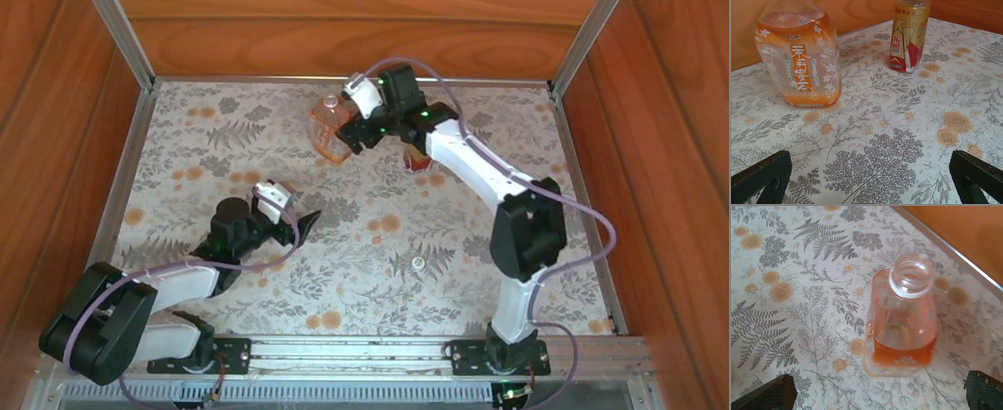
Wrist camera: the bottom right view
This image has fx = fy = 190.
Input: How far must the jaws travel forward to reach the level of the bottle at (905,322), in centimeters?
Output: 5.7 centimeters along the approach axis.
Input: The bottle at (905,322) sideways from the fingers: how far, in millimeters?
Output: My estimate is 20 millimeters to the right.
